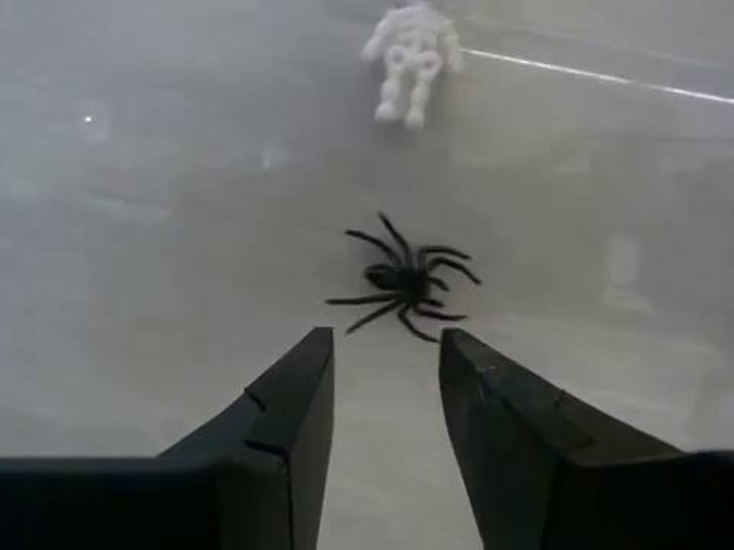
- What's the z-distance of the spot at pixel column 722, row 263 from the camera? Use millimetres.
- The camera is 125 mm from the spot at pixel column 722, row 263.
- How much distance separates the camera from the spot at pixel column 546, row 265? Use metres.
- 0.125 m or so.
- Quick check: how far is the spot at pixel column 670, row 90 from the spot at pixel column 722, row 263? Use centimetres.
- I'd say 4.5 cm.
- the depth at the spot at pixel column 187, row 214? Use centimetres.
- That's 12.2 cm.
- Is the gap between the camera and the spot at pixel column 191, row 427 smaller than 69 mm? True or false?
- false
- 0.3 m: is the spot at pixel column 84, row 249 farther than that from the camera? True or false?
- false
